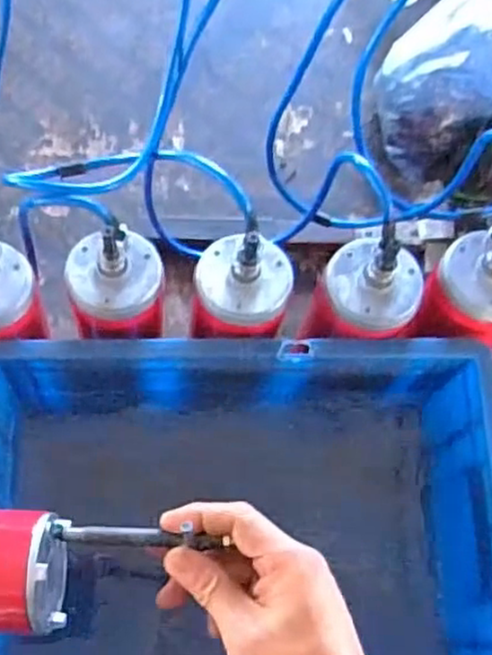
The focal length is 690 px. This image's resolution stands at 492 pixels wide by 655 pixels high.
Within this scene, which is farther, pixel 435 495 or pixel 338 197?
pixel 338 197

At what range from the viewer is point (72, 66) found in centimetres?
81.7

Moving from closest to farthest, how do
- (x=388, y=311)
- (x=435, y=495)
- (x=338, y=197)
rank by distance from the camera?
(x=388, y=311), (x=435, y=495), (x=338, y=197)

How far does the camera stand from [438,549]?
0.58 metres

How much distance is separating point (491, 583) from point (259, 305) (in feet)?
0.88

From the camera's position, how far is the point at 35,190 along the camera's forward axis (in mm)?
511

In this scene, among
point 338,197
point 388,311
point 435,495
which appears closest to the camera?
point 388,311

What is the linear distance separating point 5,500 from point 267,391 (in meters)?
0.24

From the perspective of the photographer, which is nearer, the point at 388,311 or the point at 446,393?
the point at 388,311

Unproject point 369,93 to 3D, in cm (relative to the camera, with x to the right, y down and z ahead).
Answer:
(12.8, -24.4, 82.2)

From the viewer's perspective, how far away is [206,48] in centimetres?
84.6

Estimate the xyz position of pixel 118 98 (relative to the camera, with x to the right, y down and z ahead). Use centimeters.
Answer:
(-14.6, -24.9, 81.5)

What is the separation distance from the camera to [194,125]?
0.80 m

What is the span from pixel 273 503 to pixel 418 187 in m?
0.39

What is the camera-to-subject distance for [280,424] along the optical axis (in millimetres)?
614

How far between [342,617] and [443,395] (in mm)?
278

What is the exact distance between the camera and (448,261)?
22.25 inches

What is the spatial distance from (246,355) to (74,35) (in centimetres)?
49.8

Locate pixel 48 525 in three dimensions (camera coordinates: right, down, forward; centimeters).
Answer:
(-12.1, 12.1, 39.6)

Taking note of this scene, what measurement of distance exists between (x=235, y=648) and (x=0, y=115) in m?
0.65

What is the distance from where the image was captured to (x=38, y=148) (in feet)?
2.54

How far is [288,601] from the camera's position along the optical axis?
1.163ft
